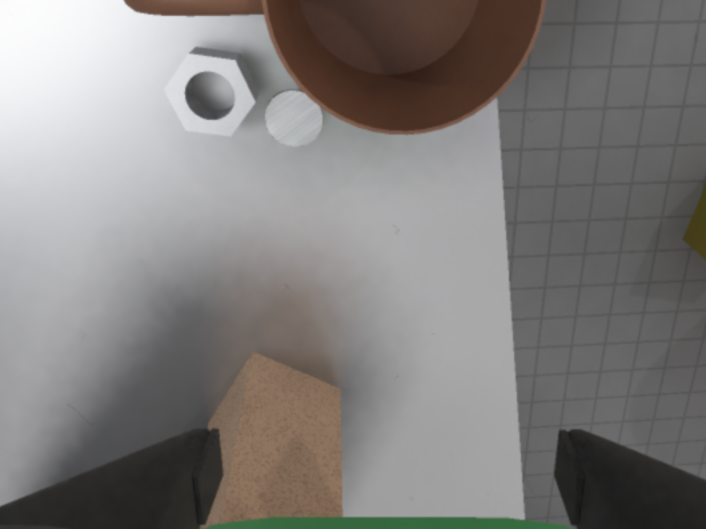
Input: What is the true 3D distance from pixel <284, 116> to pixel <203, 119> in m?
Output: 0.029 metres
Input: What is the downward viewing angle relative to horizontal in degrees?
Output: 62 degrees
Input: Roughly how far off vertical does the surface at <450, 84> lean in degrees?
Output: 6 degrees
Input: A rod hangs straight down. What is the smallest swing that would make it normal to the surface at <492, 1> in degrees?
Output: 84 degrees
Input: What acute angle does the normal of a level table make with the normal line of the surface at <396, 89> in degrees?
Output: 84 degrees
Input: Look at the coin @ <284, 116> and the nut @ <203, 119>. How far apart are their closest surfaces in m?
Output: 0.004 metres
